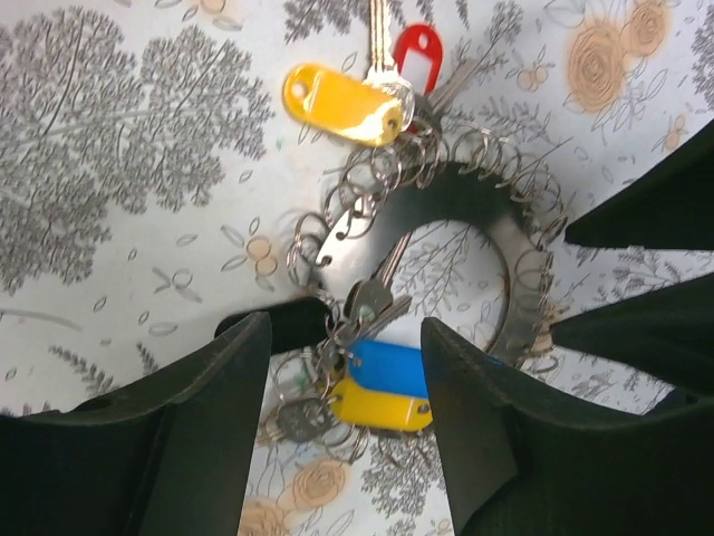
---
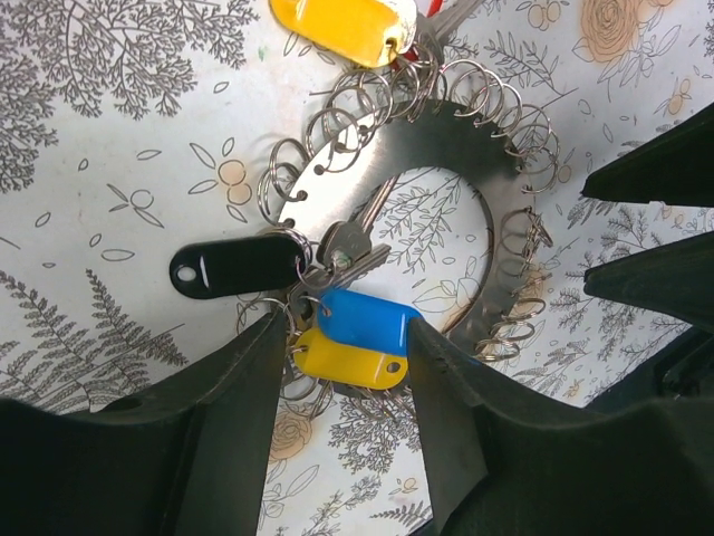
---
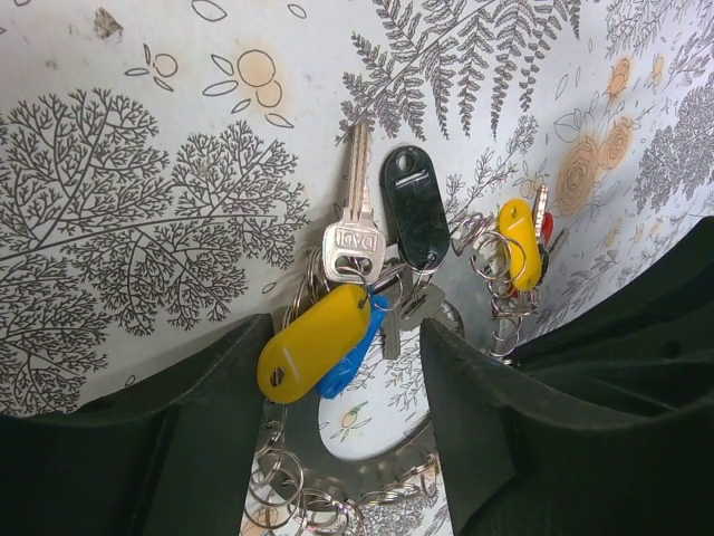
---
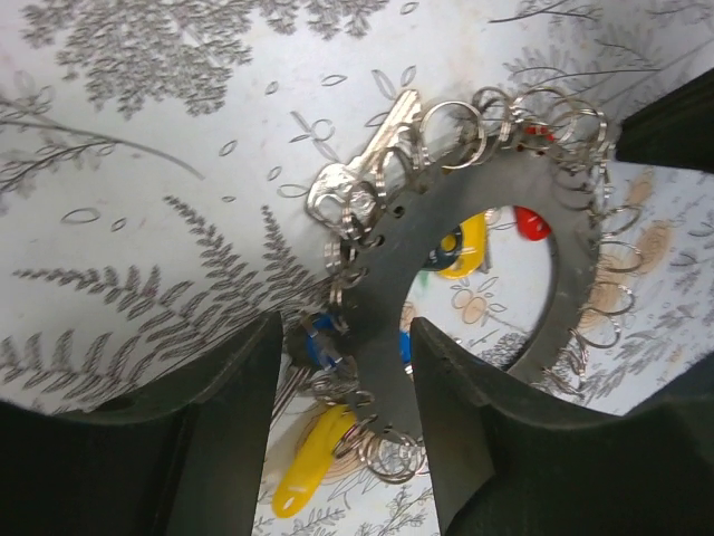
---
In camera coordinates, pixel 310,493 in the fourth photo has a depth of 0.17 metres.
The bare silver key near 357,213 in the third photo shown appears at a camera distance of 0.15 metres.
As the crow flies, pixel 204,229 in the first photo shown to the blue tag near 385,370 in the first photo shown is 0.09 metres.
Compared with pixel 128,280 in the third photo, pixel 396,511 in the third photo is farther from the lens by 0.12 metres.
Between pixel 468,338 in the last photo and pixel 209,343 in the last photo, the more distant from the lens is pixel 468,338 in the last photo.
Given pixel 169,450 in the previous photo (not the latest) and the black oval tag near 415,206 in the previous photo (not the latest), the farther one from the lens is the black oval tag near 415,206 in the previous photo (not the latest).
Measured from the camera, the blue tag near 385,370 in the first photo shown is 0.19 metres away.
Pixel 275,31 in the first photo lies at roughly 0.16 metres from the camera.
